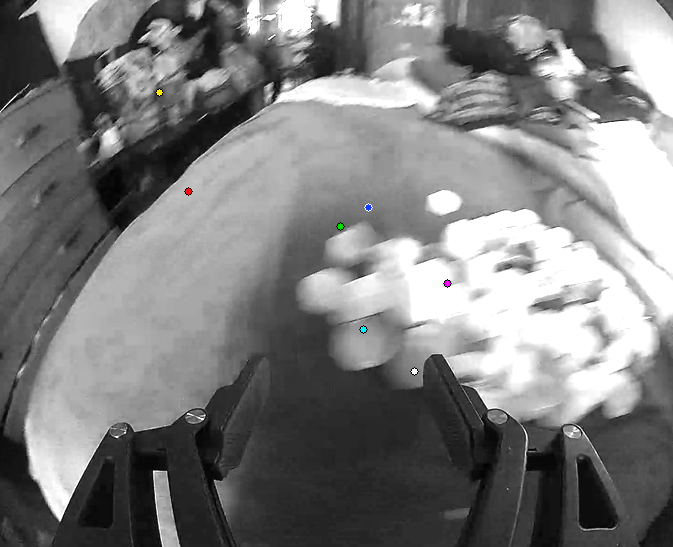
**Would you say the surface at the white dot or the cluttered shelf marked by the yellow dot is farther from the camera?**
cluttered shelf marked by the yellow dot

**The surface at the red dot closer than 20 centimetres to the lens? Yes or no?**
No

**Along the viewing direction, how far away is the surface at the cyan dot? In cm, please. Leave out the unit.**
17.2

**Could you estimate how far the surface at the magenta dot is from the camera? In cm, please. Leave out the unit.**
18.5

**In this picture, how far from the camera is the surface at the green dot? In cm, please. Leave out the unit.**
27.2

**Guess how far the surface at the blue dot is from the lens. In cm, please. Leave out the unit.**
30.1

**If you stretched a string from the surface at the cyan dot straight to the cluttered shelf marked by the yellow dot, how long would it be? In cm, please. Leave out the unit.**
140.6

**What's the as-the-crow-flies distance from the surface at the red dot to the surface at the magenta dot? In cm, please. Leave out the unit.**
32.2

